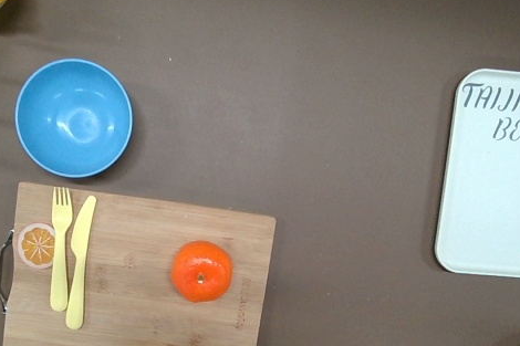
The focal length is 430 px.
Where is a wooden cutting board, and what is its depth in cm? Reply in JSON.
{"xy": [143, 333], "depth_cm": 56.2}
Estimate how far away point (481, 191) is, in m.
0.57
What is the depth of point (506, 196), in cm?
56.9
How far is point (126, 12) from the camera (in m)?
0.54
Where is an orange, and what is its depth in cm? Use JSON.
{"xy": [201, 272], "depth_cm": 49.8}
